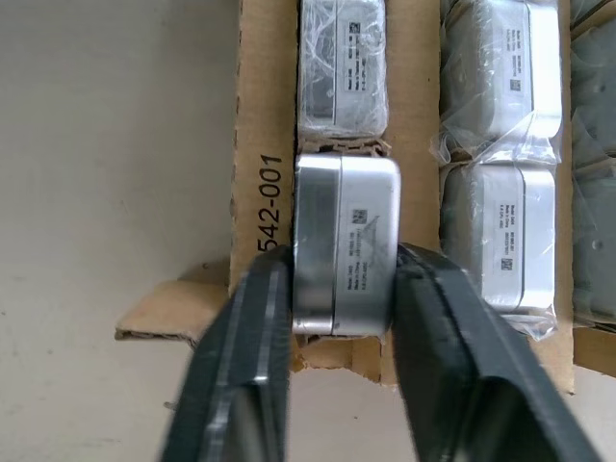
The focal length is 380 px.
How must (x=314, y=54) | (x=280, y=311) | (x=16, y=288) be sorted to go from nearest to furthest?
(x=280, y=311) < (x=314, y=54) < (x=16, y=288)

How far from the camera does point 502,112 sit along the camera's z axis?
0.101 m

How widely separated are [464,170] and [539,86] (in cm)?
3.1

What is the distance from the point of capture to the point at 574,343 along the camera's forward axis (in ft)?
0.411

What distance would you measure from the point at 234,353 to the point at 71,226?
103 millimetres

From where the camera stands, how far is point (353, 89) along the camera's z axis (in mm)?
100

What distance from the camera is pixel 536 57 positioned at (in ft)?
0.339

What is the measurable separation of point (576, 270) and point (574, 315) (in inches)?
0.54

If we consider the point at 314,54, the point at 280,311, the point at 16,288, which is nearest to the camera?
the point at 280,311

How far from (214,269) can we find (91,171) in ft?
0.183

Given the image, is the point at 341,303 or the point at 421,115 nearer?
the point at 341,303

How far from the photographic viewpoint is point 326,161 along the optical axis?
3.36 inches

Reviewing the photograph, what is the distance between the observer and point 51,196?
0.133m

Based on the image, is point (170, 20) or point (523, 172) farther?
point (170, 20)

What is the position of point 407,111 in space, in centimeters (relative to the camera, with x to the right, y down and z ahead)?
(3.1, -3.4, 11.3)

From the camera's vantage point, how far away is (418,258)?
8.5 cm

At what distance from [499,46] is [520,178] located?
3.6cm

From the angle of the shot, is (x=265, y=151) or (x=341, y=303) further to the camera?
(x=265, y=151)

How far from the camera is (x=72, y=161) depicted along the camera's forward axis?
135mm

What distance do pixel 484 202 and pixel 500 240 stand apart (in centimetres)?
1.1

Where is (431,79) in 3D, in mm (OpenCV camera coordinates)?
(39, -45, 115)

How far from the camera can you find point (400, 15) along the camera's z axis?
114 millimetres

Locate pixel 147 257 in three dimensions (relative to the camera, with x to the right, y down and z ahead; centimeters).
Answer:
(-5.5, 1.1, 13.5)
